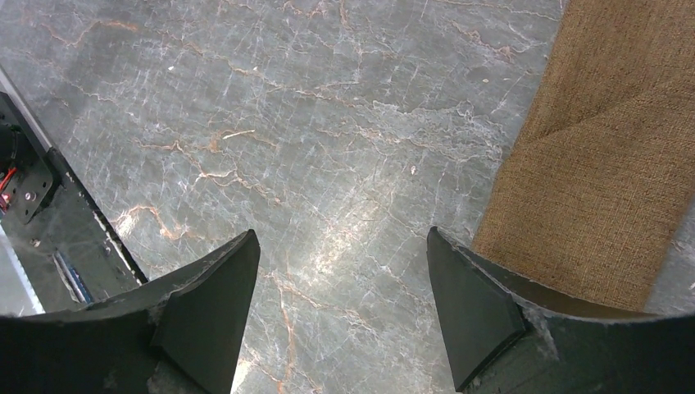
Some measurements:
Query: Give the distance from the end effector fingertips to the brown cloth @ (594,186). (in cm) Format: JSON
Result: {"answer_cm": 13.3}
